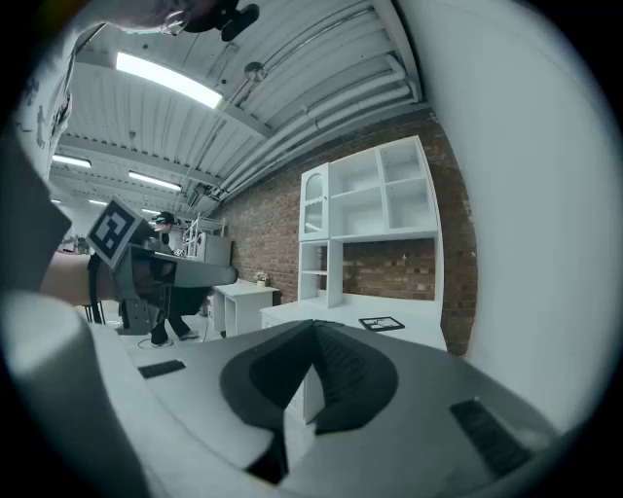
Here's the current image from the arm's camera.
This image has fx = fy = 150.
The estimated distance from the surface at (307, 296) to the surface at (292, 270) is 0.52 metres.
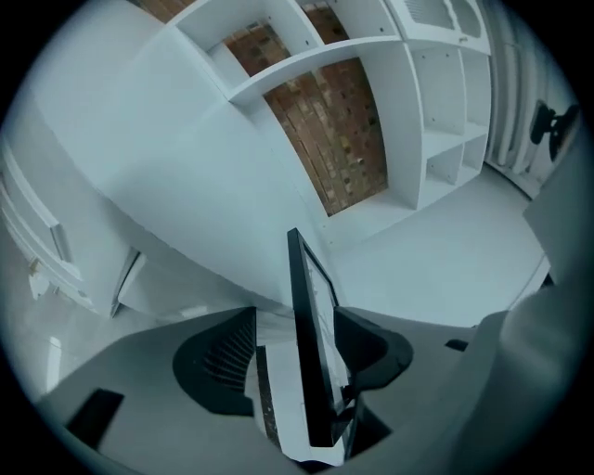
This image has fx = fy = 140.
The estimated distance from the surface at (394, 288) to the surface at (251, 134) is 0.79 metres.
